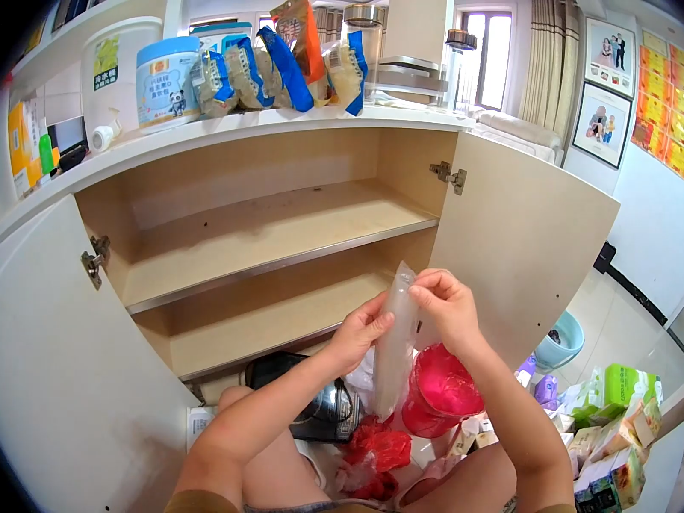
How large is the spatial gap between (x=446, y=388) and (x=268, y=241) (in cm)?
61.7

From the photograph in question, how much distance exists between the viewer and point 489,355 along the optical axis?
260 mm

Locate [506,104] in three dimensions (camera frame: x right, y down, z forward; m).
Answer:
(1.532, -1.487, 1.852)

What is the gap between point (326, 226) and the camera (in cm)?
58.3

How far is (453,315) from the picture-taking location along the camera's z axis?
0.289m

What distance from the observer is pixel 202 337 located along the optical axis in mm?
600

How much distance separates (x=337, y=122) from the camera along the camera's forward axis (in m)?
0.366

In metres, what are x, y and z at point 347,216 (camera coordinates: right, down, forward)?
(0.012, -0.095, 0.626)

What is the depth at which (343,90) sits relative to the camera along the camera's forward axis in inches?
12.49

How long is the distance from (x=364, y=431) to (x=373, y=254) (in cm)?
57.5

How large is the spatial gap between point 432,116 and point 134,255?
686 mm

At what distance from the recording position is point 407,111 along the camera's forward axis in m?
0.390

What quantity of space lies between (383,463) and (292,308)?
0.512 m

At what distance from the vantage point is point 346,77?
294 mm

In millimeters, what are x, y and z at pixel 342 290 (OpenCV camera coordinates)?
(0, 104, 790)

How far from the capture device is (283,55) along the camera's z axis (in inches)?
9.99

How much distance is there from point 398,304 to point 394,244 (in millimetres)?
621

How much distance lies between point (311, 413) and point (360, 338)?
0.492m
